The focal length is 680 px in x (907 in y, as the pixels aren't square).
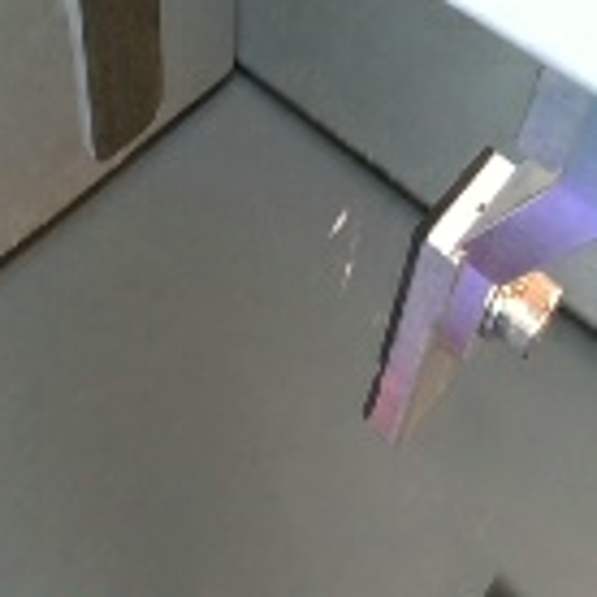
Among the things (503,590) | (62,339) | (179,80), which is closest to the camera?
(503,590)

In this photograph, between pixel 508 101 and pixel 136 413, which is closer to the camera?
pixel 136 413

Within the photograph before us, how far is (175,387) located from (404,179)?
0.568 ft

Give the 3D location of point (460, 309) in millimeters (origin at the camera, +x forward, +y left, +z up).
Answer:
(116, -26, -2)

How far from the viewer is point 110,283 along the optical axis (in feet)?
1.194

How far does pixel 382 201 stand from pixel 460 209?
0.308 metres

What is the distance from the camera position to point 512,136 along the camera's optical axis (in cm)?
38.6

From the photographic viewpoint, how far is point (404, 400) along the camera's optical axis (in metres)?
0.130

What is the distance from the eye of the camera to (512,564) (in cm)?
30.4

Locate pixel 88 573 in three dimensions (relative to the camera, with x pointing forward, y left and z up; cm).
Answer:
(27.7, 9.0, -8.9)

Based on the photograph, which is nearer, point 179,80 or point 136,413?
point 136,413

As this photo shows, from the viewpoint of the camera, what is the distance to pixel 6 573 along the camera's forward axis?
0.893 ft

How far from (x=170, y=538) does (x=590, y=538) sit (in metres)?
0.187

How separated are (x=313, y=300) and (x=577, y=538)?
0.152 meters

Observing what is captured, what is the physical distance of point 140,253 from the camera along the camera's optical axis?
37.9cm

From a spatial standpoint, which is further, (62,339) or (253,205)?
(253,205)

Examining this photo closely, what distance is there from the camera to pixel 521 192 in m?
0.108

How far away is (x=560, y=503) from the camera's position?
0.323 metres

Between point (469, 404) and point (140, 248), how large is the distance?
186 mm

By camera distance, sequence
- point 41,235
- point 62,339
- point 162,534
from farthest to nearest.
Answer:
point 41,235
point 62,339
point 162,534

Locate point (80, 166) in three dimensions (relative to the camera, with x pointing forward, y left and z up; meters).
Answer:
(0.390, 0.128, 0.058)

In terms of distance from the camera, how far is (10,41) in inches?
14.36

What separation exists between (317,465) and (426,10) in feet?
0.664
